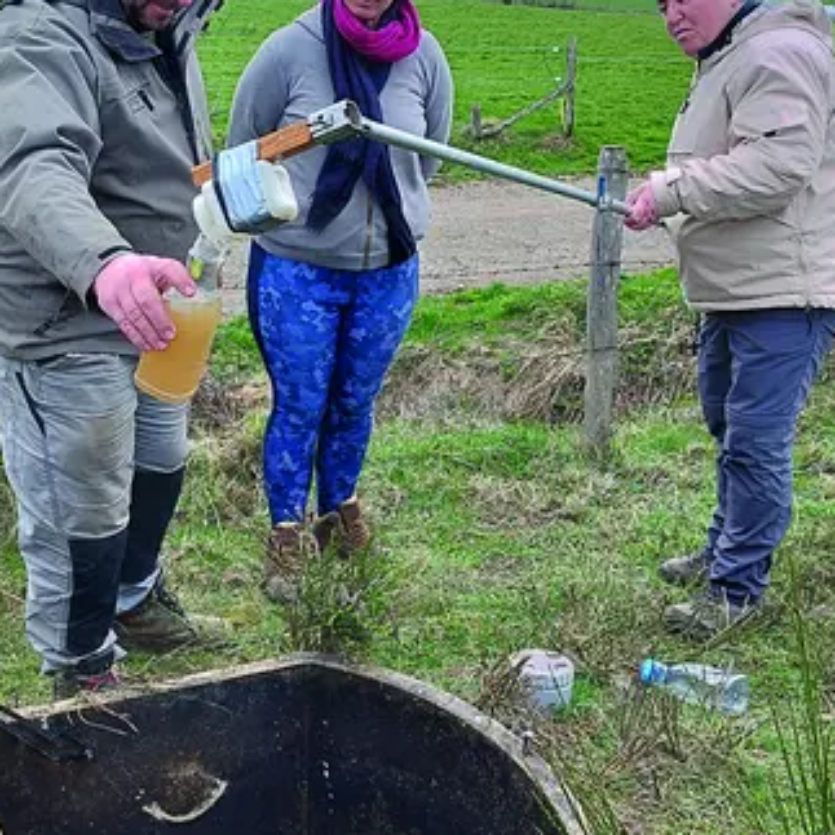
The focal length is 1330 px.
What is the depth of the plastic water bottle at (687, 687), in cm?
368.0
